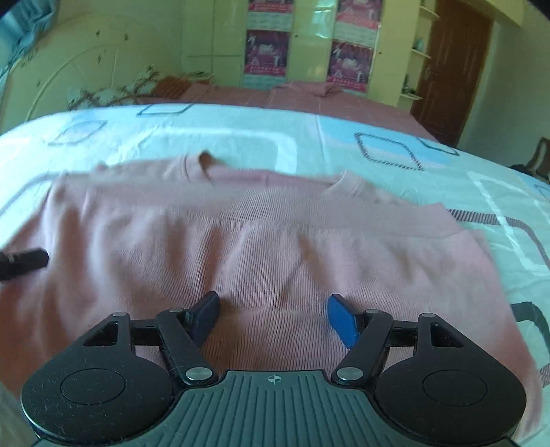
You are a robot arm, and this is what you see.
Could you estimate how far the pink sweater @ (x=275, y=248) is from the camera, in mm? Maybe 174 millimeters.
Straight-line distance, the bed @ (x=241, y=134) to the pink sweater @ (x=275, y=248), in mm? Just about 227 millimeters.
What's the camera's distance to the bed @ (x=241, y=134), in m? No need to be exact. The depth is 0.34 meters.
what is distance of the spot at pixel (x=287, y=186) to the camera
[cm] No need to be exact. The camera is 24 centimeters from the spot at pixel (x=287, y=186).
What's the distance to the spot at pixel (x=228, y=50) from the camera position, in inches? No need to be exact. Approximately 72 inches.
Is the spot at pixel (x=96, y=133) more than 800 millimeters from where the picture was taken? No.
